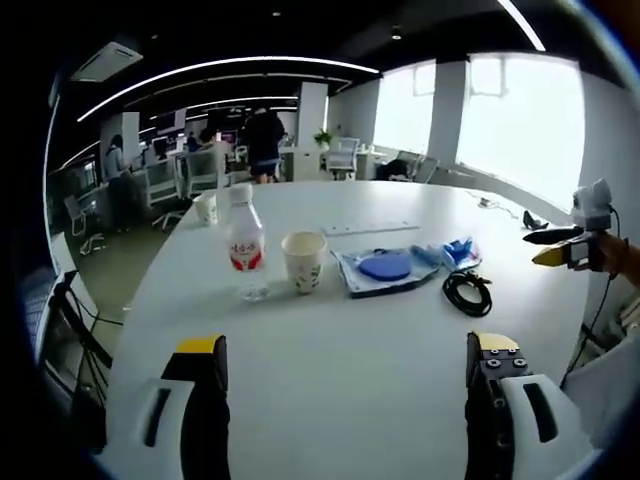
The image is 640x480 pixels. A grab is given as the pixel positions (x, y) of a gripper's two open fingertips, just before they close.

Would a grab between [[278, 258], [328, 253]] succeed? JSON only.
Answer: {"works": true}

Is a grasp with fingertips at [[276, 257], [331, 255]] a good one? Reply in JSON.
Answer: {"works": true}

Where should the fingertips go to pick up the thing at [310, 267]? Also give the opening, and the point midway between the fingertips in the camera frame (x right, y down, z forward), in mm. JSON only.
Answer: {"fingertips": [[277, 258], [331, 257]], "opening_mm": 89, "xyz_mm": [-57, 18, 335]}

